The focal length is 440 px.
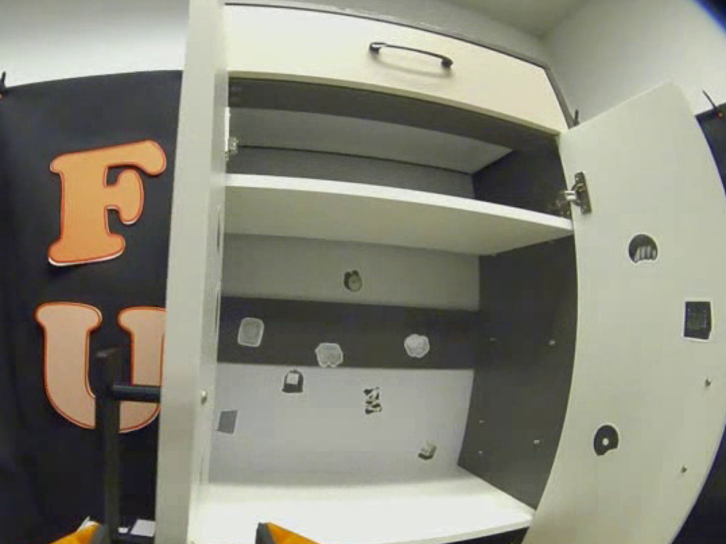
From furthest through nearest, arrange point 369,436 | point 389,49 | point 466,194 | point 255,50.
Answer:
1. point 466,194
2. point 369,436
3. point 389,49
4. point 255,50

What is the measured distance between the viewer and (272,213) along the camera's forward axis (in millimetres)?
540

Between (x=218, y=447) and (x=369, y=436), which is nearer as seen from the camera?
(x=218, y=447)

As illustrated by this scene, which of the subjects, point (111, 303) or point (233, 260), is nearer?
point (233, 260)

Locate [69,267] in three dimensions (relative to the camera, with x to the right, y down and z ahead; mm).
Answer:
(-617, -25, 764)

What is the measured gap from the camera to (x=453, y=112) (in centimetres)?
56.8

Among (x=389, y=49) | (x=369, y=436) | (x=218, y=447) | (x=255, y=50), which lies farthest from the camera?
(x=369, y=436)

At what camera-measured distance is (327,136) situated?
2.247 ft

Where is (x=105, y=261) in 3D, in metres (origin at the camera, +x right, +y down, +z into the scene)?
(-0.534, -0.034, 0.790)

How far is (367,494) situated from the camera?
2.066 feet

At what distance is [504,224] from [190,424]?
522mm

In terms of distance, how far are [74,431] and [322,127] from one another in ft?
2.875

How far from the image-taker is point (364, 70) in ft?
1.646

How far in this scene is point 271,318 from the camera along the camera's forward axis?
709 millimetres

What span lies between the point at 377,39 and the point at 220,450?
0.779m

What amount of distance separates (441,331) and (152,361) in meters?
0.589

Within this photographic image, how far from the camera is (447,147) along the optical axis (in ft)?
2.338

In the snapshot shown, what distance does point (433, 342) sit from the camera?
810mm

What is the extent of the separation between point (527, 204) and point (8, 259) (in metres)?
1.072

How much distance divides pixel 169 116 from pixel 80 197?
0.300 m

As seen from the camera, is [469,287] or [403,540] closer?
[403,540]

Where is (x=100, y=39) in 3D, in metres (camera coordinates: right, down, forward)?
(-0.697, -0.866, 0.986)

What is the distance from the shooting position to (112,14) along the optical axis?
103.0 centimetres
